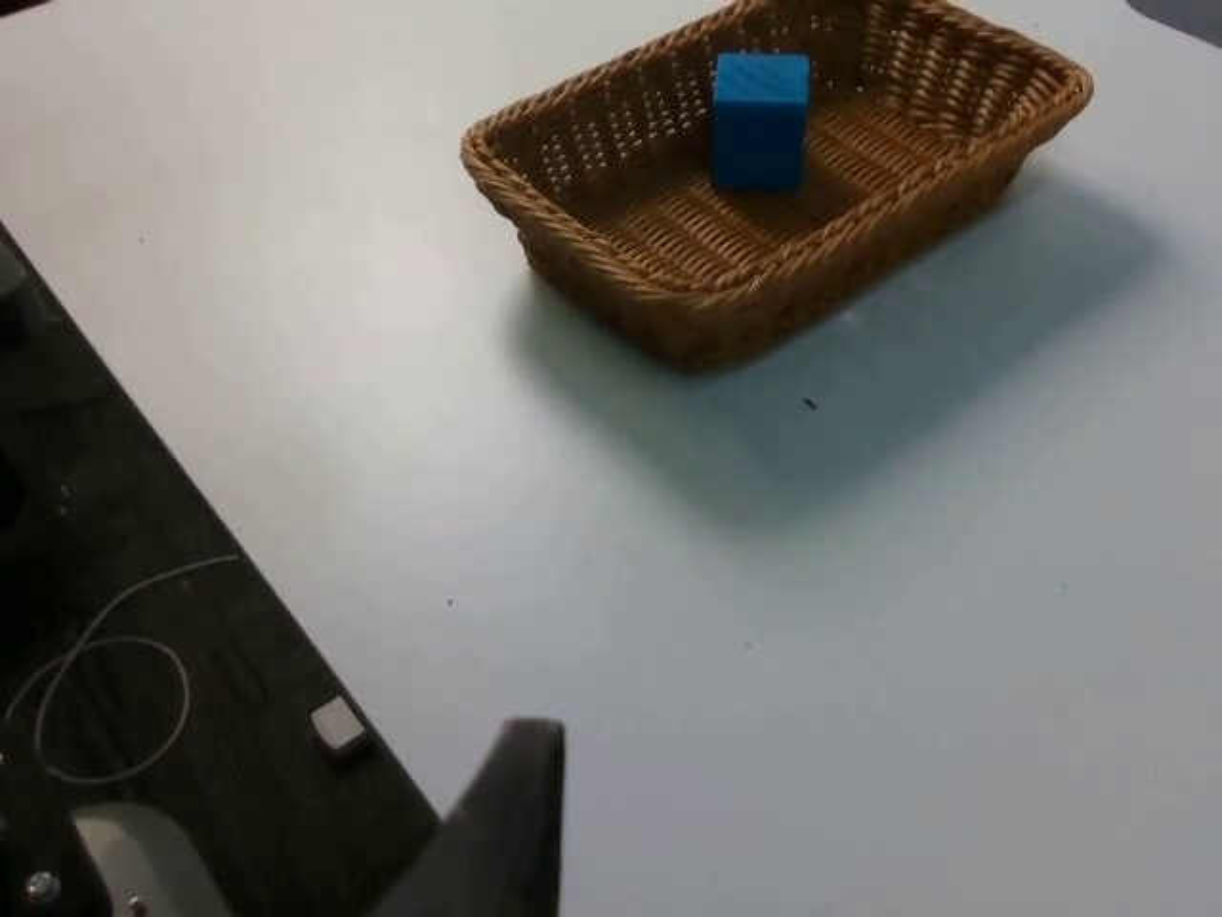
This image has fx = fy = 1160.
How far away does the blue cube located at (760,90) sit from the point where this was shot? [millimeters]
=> Roughly 612 mm.
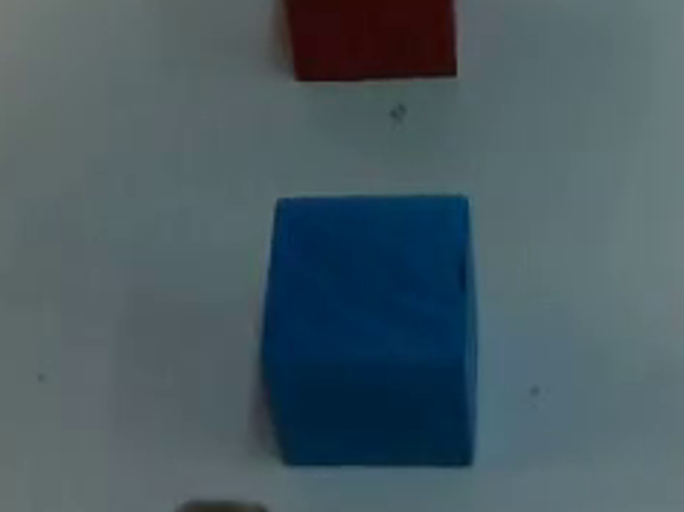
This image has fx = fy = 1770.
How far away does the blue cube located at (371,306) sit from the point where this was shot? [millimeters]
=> Roughly 422 mm.
